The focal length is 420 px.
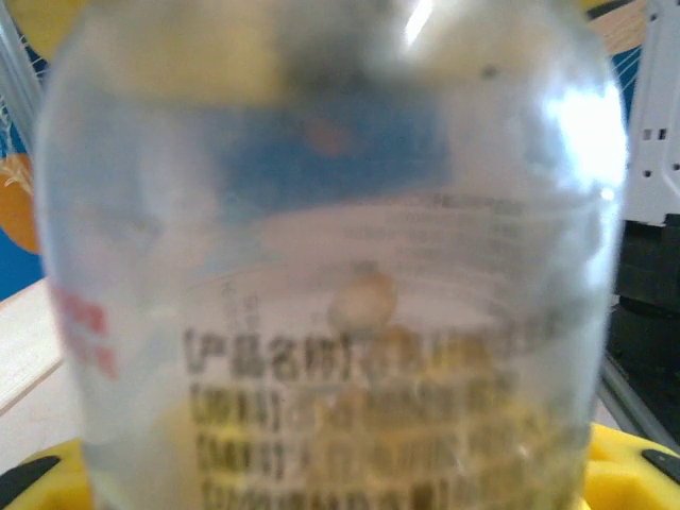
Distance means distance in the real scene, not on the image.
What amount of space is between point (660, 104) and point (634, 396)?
239mm

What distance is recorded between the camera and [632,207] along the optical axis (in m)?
0.329

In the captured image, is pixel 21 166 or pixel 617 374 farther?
pixel 21 166

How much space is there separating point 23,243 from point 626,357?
2.646 feet

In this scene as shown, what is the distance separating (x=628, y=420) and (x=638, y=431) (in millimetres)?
14

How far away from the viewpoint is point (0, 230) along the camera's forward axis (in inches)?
24.01

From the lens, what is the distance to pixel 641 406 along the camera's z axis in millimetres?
344

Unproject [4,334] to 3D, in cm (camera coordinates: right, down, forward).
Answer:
(-47.7, 11.3, 58.8)

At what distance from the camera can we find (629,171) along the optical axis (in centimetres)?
32.9

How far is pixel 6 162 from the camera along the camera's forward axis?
0.638 meters

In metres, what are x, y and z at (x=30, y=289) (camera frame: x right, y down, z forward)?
(-0.479, 0.054, 0.638)

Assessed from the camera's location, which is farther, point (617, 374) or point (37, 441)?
point (37, 441)

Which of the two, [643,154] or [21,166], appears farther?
[21,166]

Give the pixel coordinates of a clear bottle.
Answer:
(319, 213)

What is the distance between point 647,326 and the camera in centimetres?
35.8

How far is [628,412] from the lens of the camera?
0.341m

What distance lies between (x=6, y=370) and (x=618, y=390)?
74.8 centimetres

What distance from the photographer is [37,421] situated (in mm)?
516

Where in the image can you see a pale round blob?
[362, 300]
